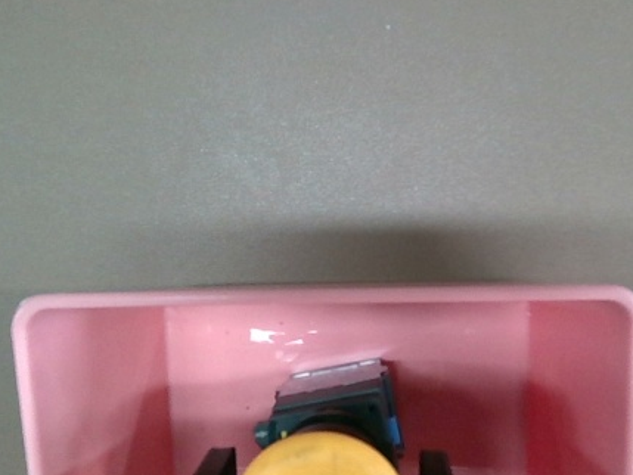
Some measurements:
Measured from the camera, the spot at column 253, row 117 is 19.9 cm away.
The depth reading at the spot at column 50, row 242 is 20.9 cm.
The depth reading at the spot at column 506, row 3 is 18.9 cm.
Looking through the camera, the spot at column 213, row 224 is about 20.2 cm away.
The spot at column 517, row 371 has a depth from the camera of 19.0 cm.
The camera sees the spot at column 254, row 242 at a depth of 20.1 cm.
